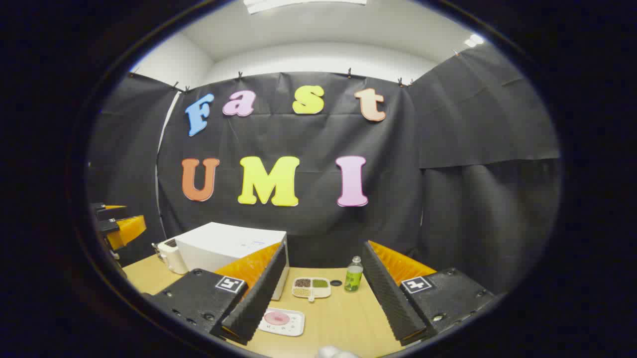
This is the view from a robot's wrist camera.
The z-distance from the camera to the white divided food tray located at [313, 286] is 53.9 cm.
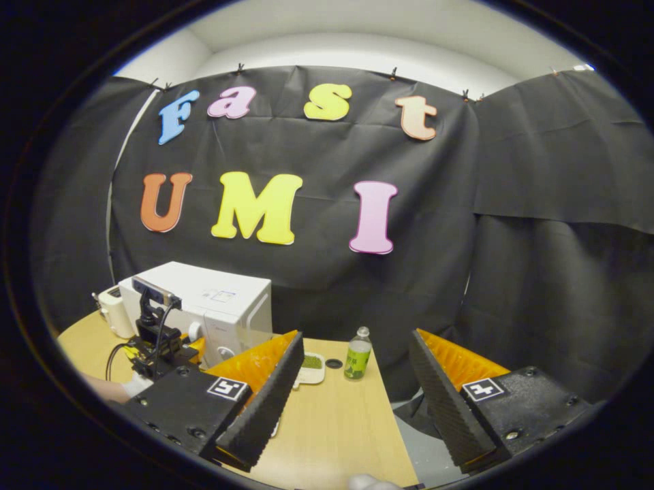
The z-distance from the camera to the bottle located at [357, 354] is 48.3 cm.
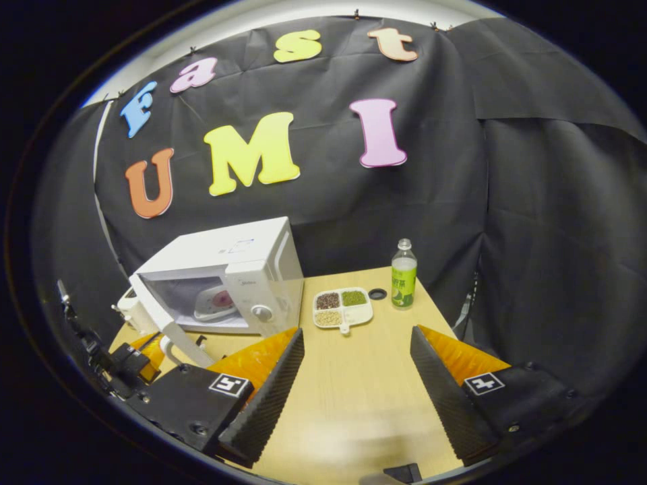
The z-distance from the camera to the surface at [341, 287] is 66.7 cm.
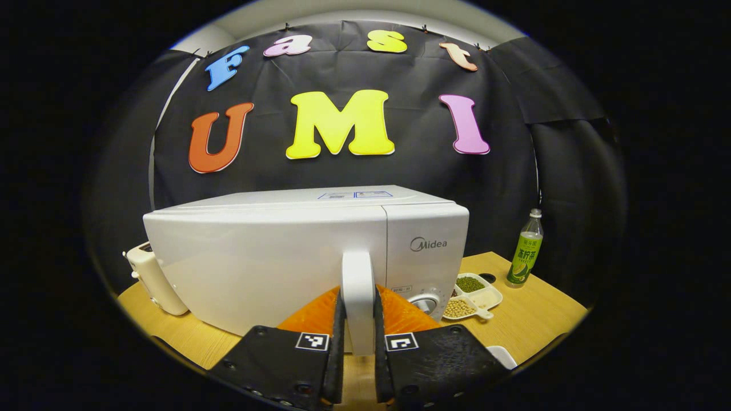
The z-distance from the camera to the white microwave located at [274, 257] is 12.8 cm.
